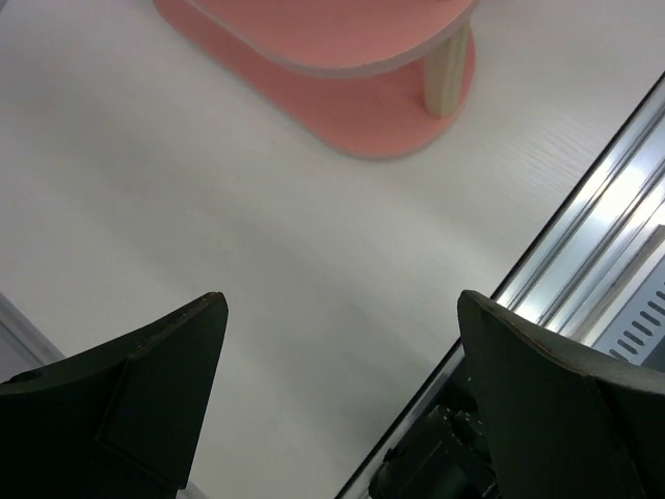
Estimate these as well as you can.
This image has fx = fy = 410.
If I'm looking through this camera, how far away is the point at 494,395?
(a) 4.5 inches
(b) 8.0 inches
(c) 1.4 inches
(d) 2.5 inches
(a)
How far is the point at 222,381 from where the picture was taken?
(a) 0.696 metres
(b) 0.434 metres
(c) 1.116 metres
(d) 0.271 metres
(b)
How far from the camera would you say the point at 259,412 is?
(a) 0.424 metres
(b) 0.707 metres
(a)
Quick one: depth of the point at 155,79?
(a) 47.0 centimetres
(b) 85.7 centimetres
(a)
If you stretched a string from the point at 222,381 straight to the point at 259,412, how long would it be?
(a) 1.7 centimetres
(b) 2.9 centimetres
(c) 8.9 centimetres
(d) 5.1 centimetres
(d)
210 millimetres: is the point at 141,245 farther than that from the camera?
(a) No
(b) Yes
(b)
